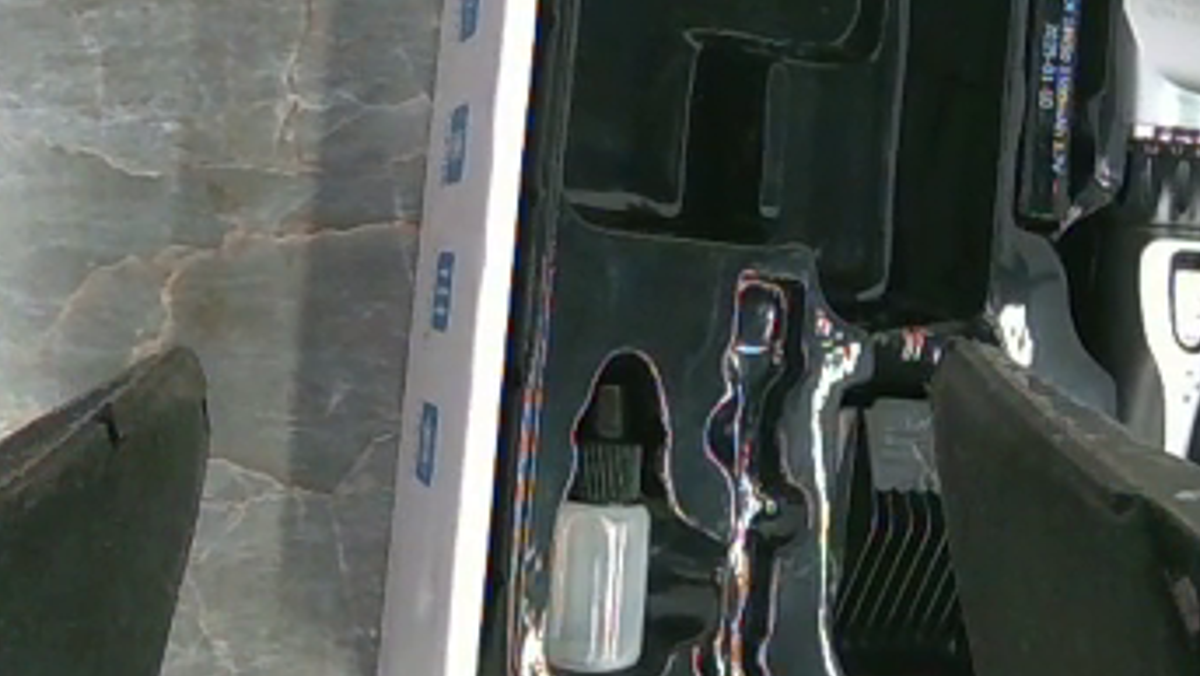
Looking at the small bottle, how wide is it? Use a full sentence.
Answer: The real width of the small bottle is roughly 1.8 cm.
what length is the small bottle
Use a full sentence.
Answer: Taking its longest dimension, the small bottle measures about 5.5 cm.
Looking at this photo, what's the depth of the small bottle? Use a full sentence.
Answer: The distance between the lens and the small bottle is 25.9 cm.
